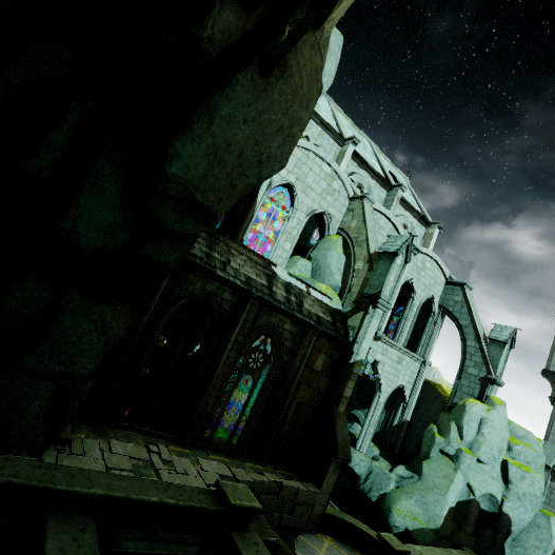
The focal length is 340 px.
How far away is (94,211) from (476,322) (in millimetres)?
24430

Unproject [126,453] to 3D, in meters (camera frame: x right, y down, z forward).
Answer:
(-4.22, 4.86, 9.39)

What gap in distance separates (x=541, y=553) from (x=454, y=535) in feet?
14.6

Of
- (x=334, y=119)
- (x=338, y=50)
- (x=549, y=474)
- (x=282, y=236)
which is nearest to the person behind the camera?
(x=338, y=50)

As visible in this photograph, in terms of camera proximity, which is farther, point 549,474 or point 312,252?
point 549,474

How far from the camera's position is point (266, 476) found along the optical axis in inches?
491

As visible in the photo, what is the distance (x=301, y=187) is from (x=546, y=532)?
2187 cm

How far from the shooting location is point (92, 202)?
706cm

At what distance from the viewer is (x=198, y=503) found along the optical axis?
297 inches

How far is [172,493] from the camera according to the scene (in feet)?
24.3

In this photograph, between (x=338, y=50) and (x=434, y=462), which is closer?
(x=338, y=50)

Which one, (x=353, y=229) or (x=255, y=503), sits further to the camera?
(x=353, y=229)

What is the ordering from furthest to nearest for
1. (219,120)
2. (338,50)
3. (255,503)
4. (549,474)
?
1. (549,474)
2. (338,50)
3. (255,503)
4. (219,120)

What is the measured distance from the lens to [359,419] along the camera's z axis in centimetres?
2720

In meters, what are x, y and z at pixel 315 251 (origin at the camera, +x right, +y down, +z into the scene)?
(2.09, -1.57, 19.01)

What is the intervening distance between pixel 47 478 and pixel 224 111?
818 cm

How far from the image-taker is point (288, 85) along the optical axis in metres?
8.76

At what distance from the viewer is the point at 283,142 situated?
982 cm

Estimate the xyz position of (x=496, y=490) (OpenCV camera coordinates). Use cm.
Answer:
(1174, 1136, 1964)

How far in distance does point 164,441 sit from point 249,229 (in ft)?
32.5

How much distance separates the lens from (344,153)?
912 inches

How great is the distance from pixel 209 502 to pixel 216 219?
6.93 meters

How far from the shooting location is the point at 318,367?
49.3ft
